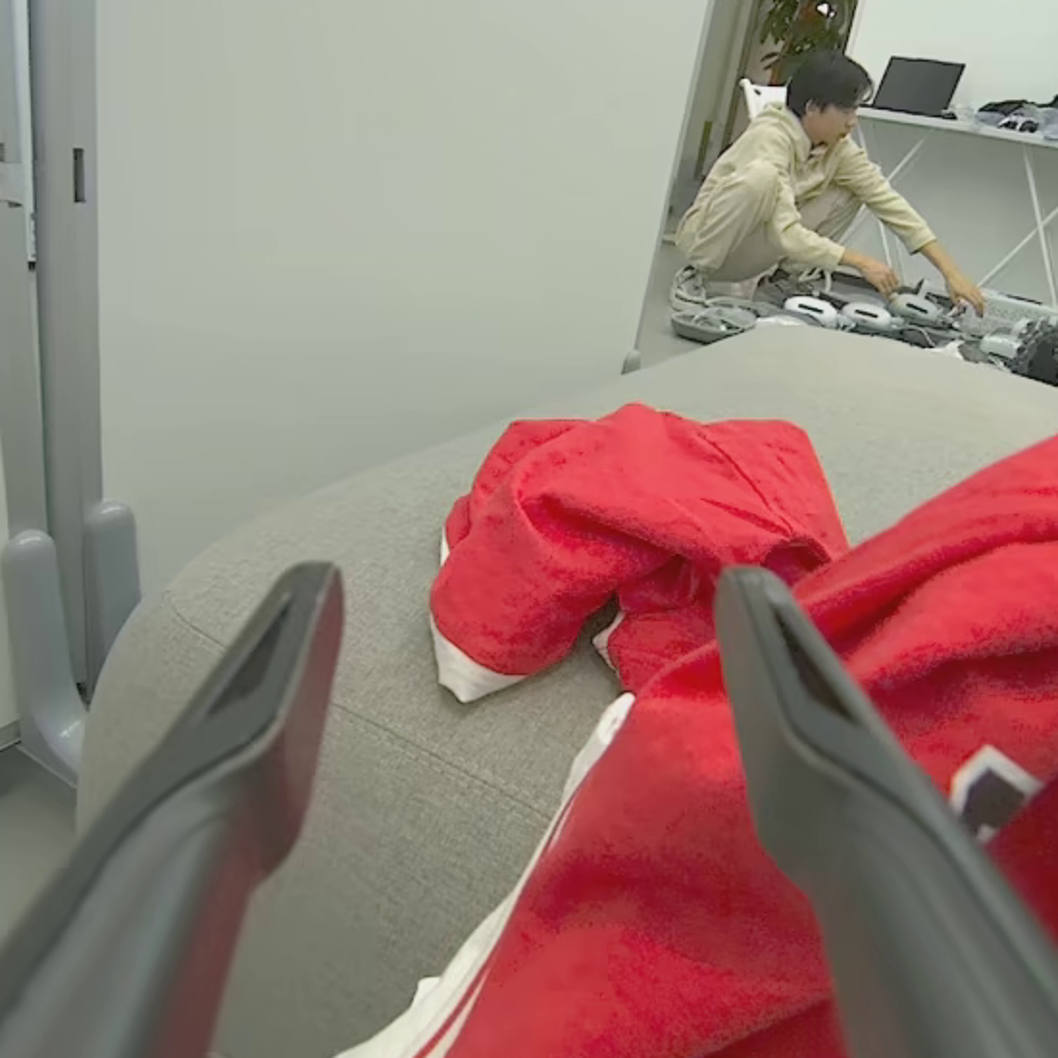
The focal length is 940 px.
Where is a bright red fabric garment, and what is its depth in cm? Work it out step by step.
Pixel: (631, 501)
Edge pixels: (437, 576), (837, 514)
Span in pixels = √((837 - 437)² + (576 - 514)²) = 405 px
Physical span ≈ 17.0 cm
Distance = focal length × physical span / span in pixels = 940 × 17.0 / 405 = 39.5 cm
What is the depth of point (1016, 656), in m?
0.128
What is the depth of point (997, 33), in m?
3.570
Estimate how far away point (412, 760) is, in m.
0.383
